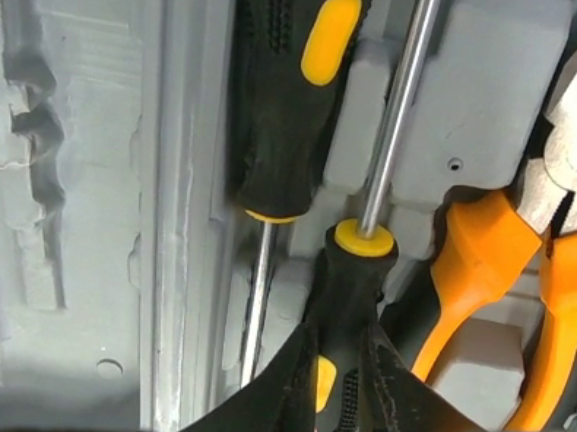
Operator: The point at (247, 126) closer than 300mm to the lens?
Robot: yes
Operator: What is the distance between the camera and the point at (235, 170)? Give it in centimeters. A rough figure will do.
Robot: 14cm.
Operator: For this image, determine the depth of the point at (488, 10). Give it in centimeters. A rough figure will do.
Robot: Depth: 12cm.
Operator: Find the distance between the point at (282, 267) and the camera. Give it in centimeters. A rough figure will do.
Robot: 16cm.
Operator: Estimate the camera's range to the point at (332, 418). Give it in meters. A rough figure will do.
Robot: Maybe 0.16m.
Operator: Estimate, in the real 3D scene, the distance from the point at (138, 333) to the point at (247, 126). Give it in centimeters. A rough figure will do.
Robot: Just about 8cm.
